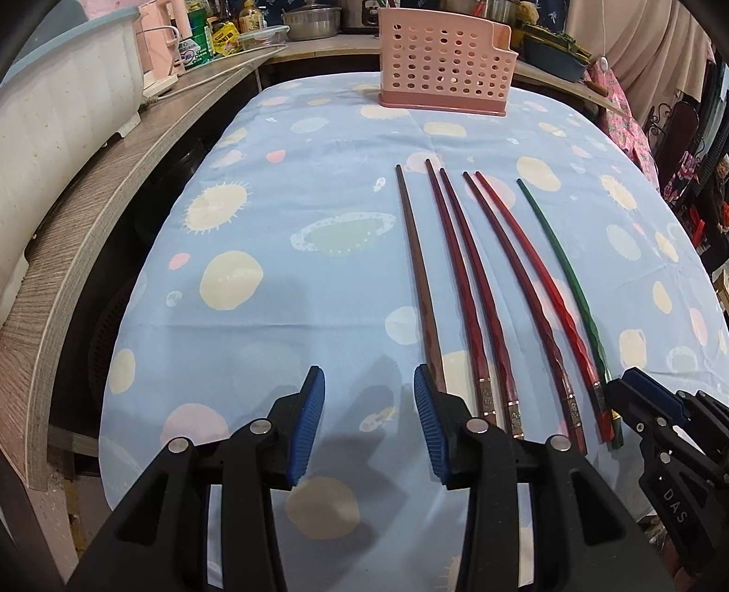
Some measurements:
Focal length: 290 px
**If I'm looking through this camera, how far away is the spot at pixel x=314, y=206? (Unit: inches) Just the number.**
8.3

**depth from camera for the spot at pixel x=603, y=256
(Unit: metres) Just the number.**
0.183

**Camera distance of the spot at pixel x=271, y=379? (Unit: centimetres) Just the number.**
14.4

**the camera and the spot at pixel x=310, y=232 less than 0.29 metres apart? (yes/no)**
yes

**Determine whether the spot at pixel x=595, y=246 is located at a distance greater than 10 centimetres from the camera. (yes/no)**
yes

